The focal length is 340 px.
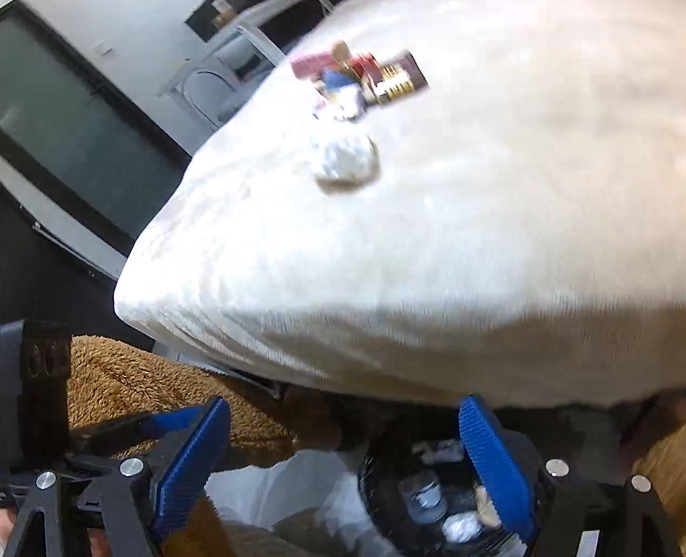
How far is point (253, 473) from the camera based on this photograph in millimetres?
676

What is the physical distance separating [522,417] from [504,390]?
1.074ft

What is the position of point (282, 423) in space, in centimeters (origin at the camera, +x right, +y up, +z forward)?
(-8.7, -20.7, 44.2)

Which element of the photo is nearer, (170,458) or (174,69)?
(170,458)

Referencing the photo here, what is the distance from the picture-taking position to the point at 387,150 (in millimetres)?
239

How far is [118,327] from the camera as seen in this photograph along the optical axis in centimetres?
111.3

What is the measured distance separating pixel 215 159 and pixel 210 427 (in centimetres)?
48.3

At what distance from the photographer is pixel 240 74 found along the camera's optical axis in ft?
5.574

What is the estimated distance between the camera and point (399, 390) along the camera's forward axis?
0.862 feet

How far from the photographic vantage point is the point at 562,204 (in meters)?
0.145

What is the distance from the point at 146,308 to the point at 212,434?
304 mm

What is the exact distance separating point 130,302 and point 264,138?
274mm

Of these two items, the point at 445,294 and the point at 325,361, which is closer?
the point at 445,294

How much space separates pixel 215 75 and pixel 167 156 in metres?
0.518

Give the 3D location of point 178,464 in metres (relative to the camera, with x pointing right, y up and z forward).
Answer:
(-0.044, -0.048, 0.070)

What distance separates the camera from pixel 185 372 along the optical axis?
36.5 centimetres

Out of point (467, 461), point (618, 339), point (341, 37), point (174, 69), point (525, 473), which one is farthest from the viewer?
point (174, 69)

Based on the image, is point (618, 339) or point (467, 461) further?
point (467, 461)

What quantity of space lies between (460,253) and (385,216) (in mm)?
57

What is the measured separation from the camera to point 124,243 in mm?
1329

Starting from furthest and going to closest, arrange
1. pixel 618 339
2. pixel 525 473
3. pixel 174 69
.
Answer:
pixel 174 69
pixel 618 339
pixel 525 473

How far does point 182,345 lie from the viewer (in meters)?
0.345

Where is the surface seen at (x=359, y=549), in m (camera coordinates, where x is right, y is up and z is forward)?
(0.032, -0.490, 0.459)
